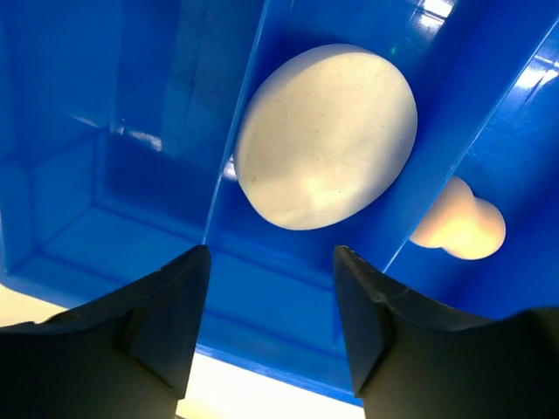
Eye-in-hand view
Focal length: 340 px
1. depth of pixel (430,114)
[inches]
6.4in
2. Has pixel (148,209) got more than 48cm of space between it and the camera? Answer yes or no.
no
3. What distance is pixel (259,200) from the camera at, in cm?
15.5cm
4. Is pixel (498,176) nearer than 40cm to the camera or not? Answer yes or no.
yes
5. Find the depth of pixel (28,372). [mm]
49mm
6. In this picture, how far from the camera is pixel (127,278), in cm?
17.6cm
